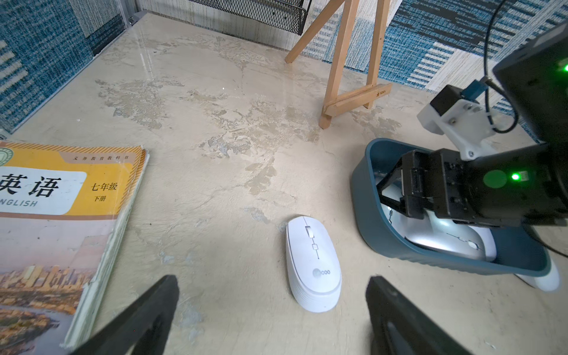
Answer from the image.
Can you estimate how wide the white mouse @ (x=314, y=264) actually is, in millimetres? A rough figure will do. Write numbers in words.
Fifty-nine millimetres.
What's farther from the viewpoint: the white mouse @ (x=314, y=264) or the silver mouse @ (x=442, y=237)?
The silver mouse.
